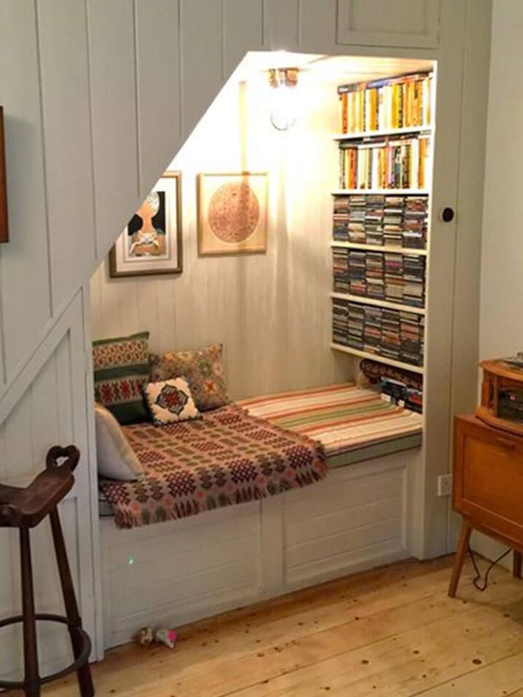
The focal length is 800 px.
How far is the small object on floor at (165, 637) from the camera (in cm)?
295.1
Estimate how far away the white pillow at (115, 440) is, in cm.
285.0
